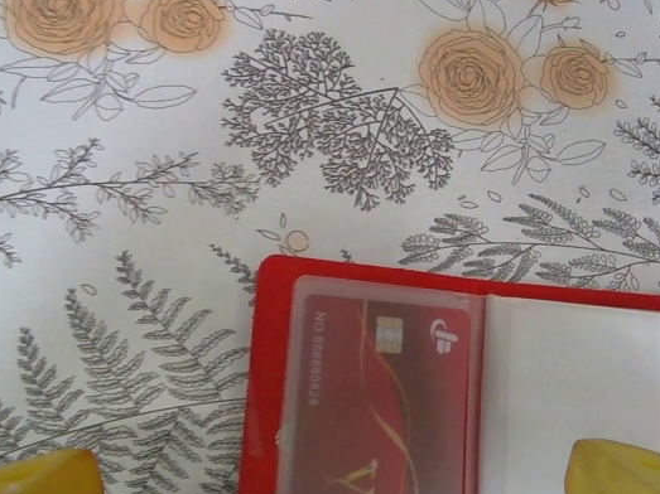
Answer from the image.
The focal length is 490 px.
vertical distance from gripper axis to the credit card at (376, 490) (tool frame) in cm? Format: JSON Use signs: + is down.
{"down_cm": 4.4}
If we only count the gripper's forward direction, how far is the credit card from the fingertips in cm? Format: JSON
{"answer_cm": 3.4}
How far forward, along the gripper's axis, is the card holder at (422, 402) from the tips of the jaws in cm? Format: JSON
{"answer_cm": 5.1}
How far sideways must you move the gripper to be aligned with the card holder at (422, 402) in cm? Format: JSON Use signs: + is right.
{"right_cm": 2.8}
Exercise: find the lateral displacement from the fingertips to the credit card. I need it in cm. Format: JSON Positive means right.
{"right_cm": 1.4}
